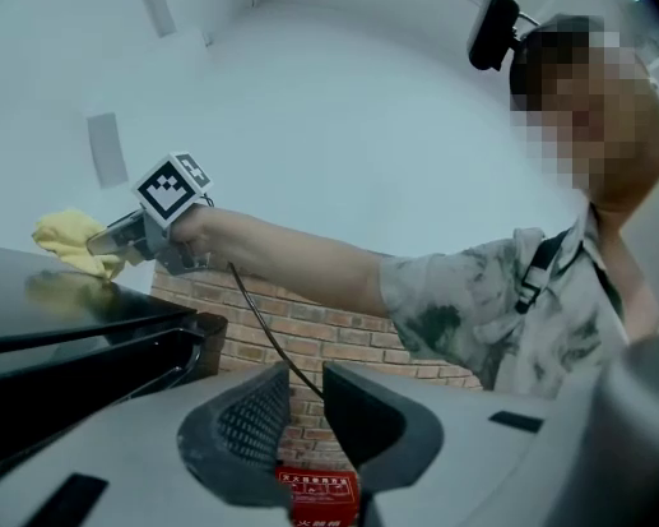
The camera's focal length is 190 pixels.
How far is the surface at x=171, y=195 from me, looking through this camera in centimeters?

17.5

How far is the surface at x=340, y=183 from me, looking through this camera in centimeters?

55.0

How far is the surface at x=391, y=346 from me, looking through this camera in centimeters?

69.9

How far is the surface at x=325, y=134 from me, looking through this camera in centimeters?

56.0

